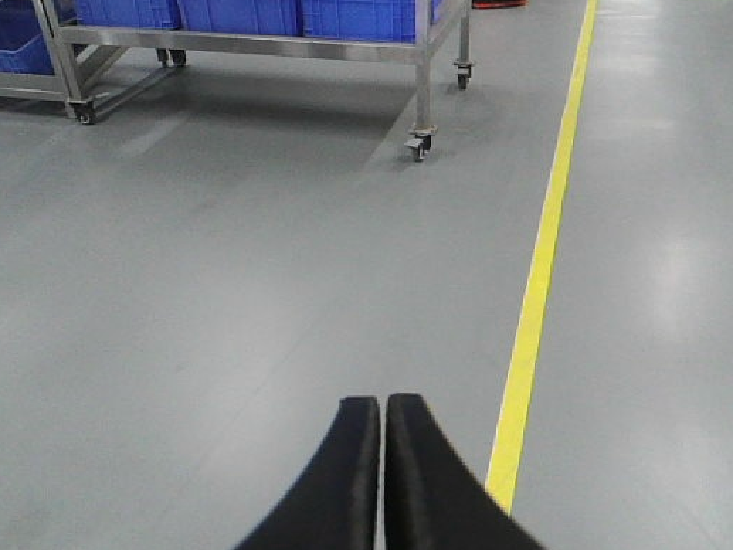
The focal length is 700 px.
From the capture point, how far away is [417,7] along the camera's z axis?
2237 mm

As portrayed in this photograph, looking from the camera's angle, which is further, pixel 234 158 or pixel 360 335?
pixel 234 158

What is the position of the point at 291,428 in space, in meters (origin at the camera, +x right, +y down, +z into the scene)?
(-0.156, 0.320, 1.461)

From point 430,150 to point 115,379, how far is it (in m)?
1.414

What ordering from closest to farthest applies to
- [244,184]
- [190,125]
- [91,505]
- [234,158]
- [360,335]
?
1. [91,505]
2. [360,335]
3. [244,184]
4. [234,158]
5. [190,125]

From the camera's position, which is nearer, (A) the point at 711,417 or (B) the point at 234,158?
(A) the point at 711,417

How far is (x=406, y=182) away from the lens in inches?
93.00

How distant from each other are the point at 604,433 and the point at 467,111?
1.752 m

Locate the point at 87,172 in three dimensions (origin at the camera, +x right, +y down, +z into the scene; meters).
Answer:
(-0.992, -0.367, 2.523)

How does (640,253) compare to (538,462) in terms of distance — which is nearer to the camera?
(538,462)

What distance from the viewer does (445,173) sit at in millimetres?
2399

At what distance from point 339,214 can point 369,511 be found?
6.957ft

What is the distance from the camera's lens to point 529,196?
2.242 meters

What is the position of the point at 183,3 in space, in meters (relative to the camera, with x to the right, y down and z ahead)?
(-0.654, -0.975, 2.534)

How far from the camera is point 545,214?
213.8cm

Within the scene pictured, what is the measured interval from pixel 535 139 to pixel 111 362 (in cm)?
169.6

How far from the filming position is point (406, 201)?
2242mm

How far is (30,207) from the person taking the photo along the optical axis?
2321 millimetres

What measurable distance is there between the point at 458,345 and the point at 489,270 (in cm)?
33.2

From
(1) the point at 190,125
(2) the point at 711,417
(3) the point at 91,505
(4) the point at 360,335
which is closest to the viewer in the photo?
(3) the point at 91,505

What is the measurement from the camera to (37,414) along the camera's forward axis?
153.5 centimetres

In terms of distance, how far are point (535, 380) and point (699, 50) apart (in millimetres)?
2559

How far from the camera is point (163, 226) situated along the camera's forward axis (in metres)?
2.185
